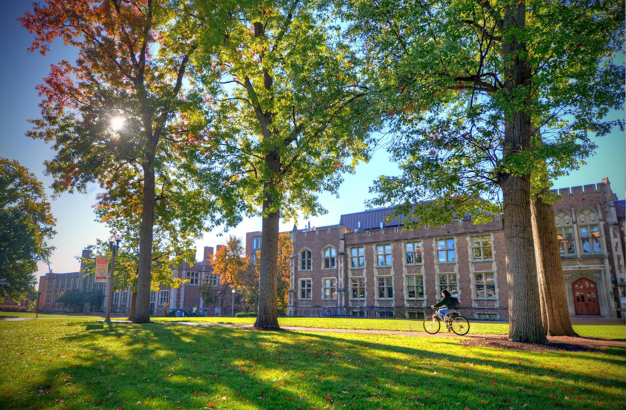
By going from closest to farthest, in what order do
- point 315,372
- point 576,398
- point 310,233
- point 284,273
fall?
point 576,398, point 315,372, point 310,233, point 284,273

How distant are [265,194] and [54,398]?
1016 centimetres

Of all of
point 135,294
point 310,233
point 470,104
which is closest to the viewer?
point 470,104

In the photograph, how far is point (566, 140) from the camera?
920 cm

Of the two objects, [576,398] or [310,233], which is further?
[310,233]

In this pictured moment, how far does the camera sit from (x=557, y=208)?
2589 cm

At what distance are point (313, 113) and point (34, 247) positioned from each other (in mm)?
8842

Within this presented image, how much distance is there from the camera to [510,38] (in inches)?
352

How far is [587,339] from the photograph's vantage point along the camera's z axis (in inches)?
416

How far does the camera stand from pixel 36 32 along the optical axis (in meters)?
7.42

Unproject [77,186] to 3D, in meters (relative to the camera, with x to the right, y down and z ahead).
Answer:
(-9.71, -0.76, 14.23)

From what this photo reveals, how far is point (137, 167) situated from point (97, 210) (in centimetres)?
291

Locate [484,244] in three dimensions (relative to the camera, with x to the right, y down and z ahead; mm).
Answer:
(13848, 3205, 27812)

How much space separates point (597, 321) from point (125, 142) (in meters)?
27.8

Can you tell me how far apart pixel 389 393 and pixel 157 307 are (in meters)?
53.0

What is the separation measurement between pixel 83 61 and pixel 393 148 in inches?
544

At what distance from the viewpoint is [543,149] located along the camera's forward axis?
8.44 m

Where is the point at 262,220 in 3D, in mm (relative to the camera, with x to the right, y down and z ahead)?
(-2085, 627, 14289)

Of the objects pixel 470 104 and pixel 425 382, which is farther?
pixel 470 104

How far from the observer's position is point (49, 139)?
12.3m

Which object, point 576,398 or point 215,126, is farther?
point 215,126

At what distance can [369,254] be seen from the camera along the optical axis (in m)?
33.4

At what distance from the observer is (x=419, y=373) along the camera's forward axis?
591 cm
